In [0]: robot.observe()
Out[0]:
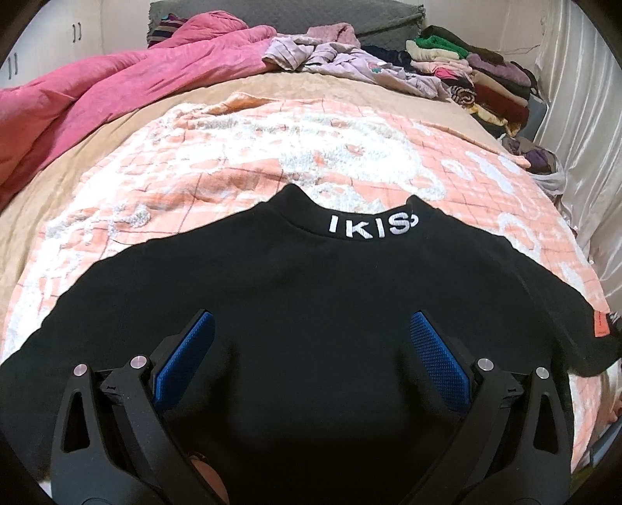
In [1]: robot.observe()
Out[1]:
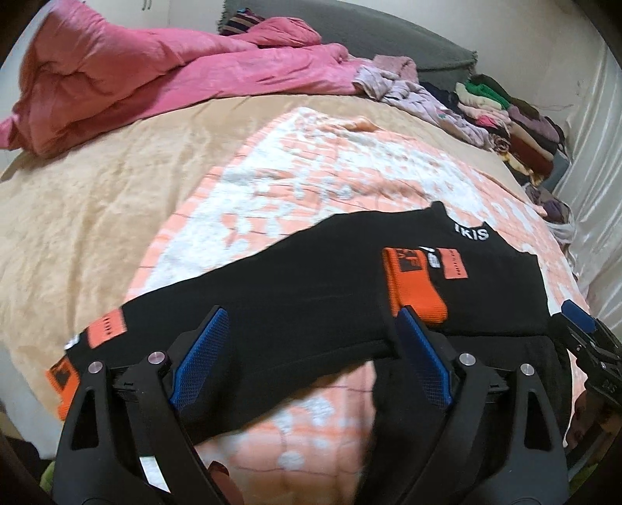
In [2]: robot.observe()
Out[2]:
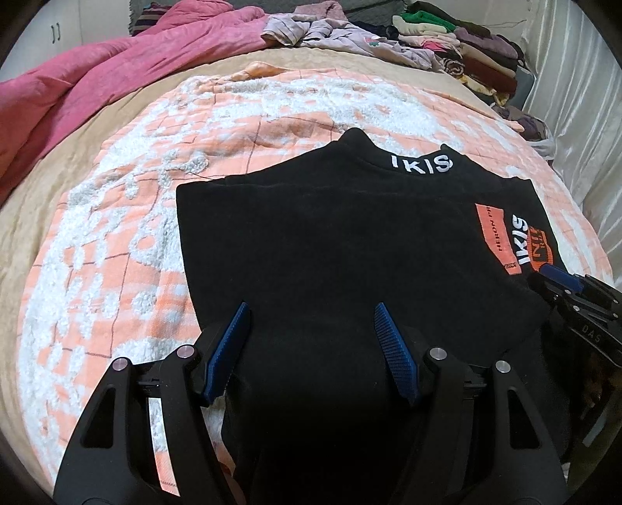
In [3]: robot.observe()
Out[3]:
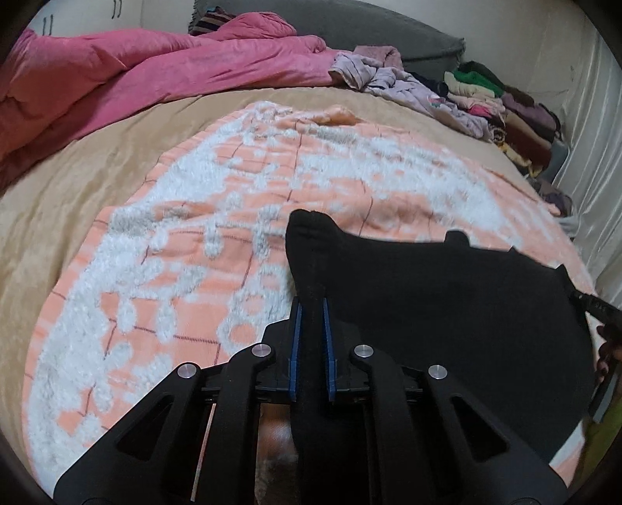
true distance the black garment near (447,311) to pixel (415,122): 24 in
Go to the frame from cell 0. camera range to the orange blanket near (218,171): 8 in
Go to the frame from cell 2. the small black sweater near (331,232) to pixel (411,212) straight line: 3 in
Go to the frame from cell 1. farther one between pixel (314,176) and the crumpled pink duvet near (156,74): the crumpled pink duvet near (156,74)
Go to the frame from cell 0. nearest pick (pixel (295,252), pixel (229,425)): pixel (229,425)
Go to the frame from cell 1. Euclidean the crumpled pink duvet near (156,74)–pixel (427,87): 71 in
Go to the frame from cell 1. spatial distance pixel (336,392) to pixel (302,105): 26 in
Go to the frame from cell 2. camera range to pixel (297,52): 22 in
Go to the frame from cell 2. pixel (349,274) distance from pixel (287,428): 3 in
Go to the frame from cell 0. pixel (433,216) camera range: 9 in
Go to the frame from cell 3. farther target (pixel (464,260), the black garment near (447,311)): pixel (464,260)
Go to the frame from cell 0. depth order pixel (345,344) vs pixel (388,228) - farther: pixel (388,228)
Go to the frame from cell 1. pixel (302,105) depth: 23 in
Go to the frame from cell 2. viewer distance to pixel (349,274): 5 in
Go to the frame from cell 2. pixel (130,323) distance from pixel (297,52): 31 in
